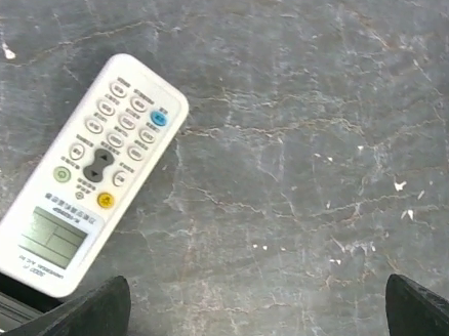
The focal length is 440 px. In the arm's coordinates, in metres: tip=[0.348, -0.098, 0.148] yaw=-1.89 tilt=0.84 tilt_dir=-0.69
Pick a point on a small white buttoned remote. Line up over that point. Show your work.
Small white buttoned remote: pixel (57, 224)
Where the gripper would land: (174, 238)
Error right in the picture: about -0.064 m
Error up in the picture: about 0.013 m
Picture right, in the arm's axes = (cos(yaw), sin(yaw)) = (cos(-1.89), sin(-1.89)) = (-0.314, -0.949)
Picture up, in the arm's axes = (-sin(yaw), cos(yaw)) = (0.949, -0.314)
Move = error right * picture right + error up * picture up = -0.064 * (-0.314, -0.949) + 0.013 * (0.949, -0.314) = (0.032, 0.057) m
Goal = tip + move = (0.348, -0.098) + (0.032, 0.057) = (0.380, -0.041) m
Length of the move = sqrt(0.032^2 + 0.057^2) = 0.065 m
Lined up to begin with (within 0.02 m)? 0.065 >= 0.02, so no
